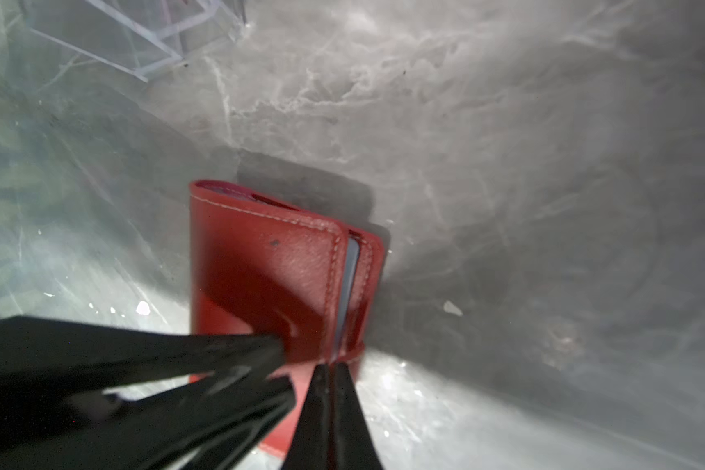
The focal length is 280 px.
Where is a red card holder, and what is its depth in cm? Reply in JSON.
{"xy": [268, 251], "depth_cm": 9.6}
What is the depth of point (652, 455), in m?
0.078
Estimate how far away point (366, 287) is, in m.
0.100
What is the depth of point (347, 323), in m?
0.101
